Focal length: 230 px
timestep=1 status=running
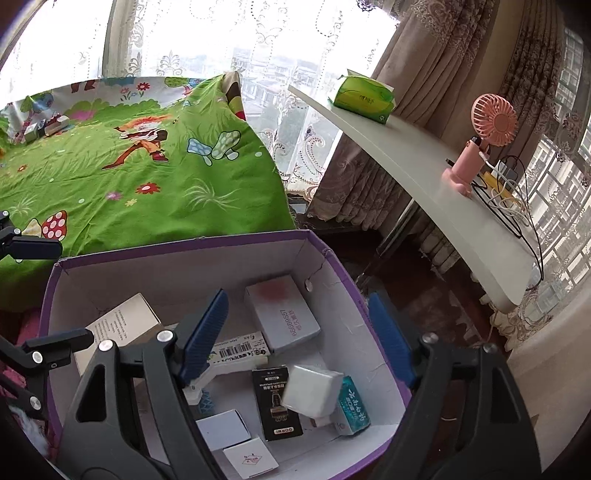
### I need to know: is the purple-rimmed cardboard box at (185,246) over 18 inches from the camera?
no

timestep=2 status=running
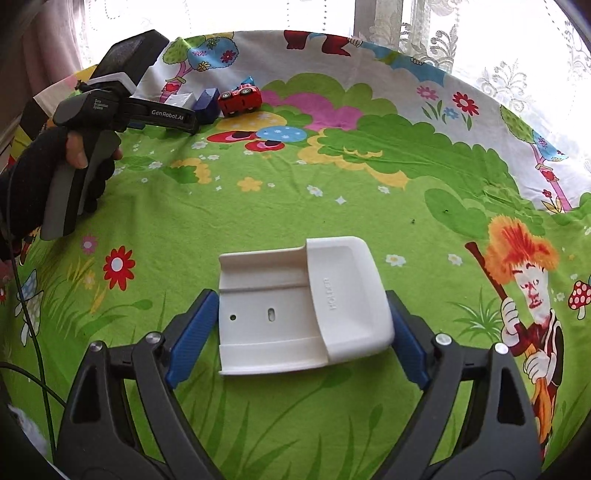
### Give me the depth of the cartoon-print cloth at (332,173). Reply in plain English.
Seen from the camera, the cartoon-print cloth at (332,173) lies at a depth of 7.3 inches.

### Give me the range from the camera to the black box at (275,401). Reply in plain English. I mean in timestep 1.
The scene depth at the black box at (275,401) is 7.2 inches.

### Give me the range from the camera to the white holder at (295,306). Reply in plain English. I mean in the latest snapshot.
The white holder at (295,306) lies at roughly 4.4 inches from the camera.

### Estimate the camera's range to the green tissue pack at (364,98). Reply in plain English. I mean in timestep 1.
The green tissue pack at (364,98) appears at a camera distance of 16.4 inches.

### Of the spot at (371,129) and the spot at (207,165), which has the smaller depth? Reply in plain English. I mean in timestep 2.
In the comparison between the spot at (371,129) and the spot at (207,165), the closer to the camera is the spot at (207,165).

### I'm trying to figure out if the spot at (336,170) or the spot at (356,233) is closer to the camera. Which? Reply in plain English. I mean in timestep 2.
Out of the spot at (336,170) and the spot at (356,233), closest to the camera is the spot at (356,233).

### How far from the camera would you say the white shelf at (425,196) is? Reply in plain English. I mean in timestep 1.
Seen from the camera, the white shelf at (425,196) lies at a depth of 9.5 inches.

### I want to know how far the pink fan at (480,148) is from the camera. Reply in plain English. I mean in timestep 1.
The distance from the camera to the pink fan at (480,148) is 10.3 inches.

